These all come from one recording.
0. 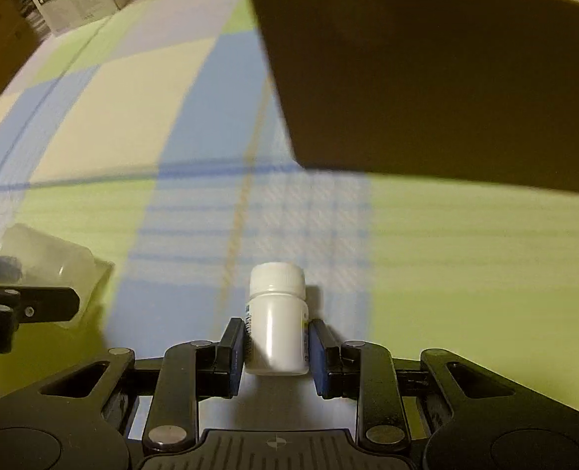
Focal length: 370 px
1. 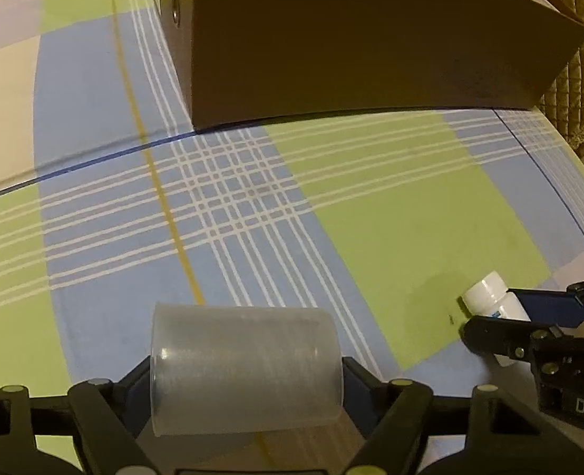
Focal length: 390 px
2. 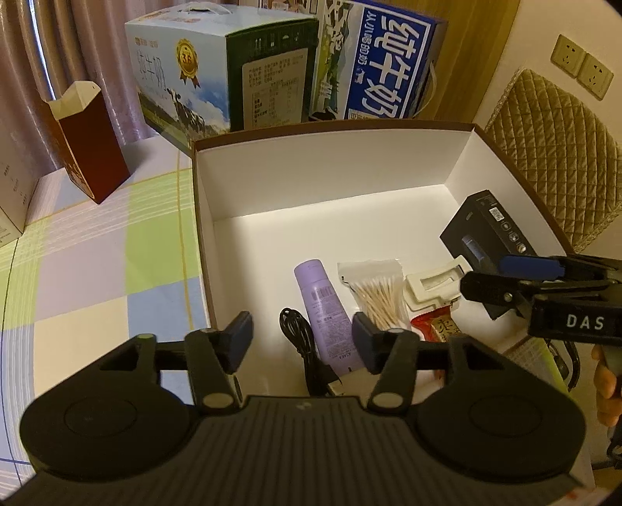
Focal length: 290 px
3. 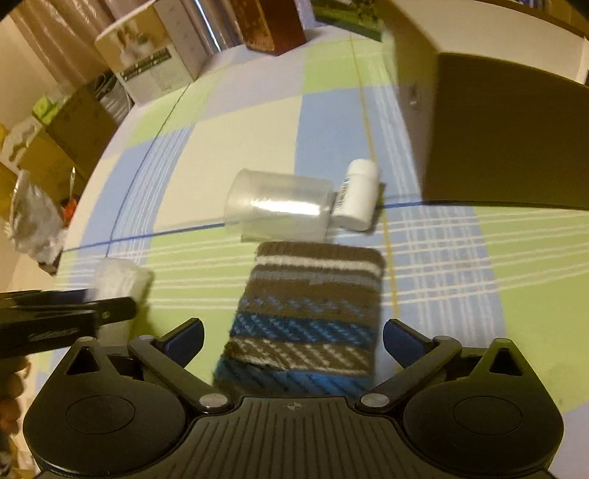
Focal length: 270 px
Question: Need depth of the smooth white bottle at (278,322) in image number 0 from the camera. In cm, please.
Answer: 13.3

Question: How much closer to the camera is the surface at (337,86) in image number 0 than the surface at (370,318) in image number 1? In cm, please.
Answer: 3.6

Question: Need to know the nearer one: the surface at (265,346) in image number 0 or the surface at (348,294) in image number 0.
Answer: surface at (265,346) in image number 0

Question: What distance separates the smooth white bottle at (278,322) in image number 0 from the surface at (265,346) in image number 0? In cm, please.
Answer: 1.0

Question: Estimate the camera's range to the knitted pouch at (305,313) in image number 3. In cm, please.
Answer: 16.0

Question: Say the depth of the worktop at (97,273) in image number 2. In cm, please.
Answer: 27.7

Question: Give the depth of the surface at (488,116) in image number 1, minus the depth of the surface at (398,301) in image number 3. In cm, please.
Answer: 14.6

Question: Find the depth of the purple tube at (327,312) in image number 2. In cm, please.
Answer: 26.2

